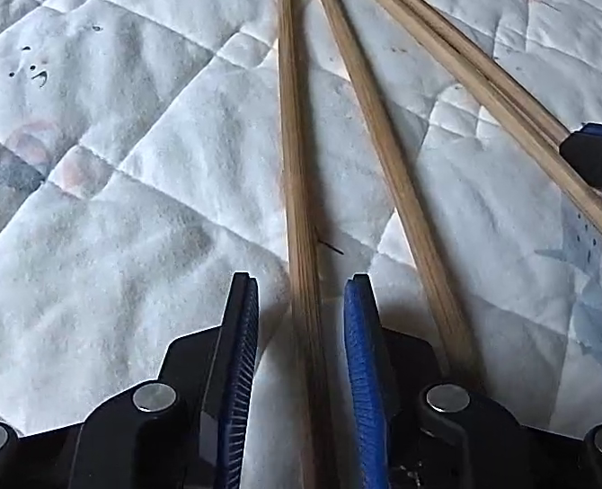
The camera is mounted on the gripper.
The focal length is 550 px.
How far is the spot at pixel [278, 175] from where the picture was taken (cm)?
15.9 cm
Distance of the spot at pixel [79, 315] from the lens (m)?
0.126 m
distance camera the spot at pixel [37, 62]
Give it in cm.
16.7 cm
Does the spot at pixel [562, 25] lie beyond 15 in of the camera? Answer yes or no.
No
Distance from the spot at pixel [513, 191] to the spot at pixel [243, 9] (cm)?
12.1 cm
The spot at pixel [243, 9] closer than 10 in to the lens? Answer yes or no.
Yes
